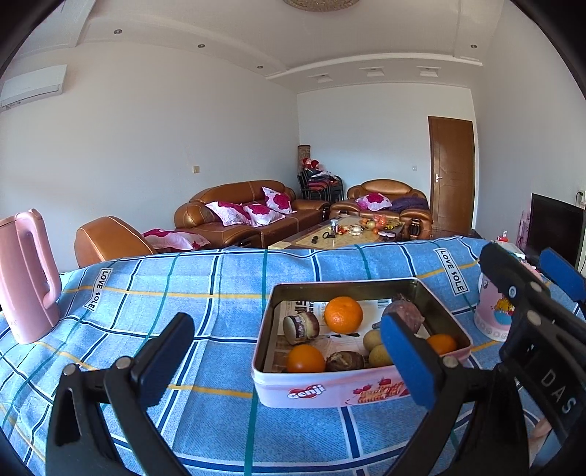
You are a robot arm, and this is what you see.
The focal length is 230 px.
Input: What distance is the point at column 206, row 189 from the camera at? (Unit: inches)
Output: The depth is 106.0 inches.
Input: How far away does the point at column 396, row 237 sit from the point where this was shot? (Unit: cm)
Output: 171.1 centimeters, roughly.
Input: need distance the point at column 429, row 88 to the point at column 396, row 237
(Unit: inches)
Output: About 138.9 inches apart.
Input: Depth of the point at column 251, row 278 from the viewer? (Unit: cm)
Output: It's about 33.1 centimeters away.
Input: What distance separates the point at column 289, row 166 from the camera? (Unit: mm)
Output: Depth: 4148 millimeters.
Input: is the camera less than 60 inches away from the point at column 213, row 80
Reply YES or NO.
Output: NO
